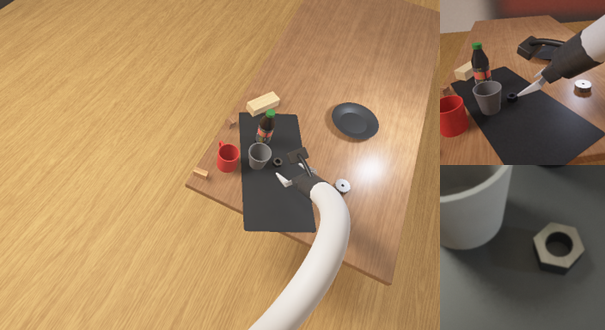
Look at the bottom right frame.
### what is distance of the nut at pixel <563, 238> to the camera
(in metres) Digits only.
0.196

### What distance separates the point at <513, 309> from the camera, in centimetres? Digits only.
18.2

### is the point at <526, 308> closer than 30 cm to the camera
yes

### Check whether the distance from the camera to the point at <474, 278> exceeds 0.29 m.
no

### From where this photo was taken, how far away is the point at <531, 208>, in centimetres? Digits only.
21.7

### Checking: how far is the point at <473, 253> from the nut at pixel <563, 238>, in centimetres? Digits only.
6.6

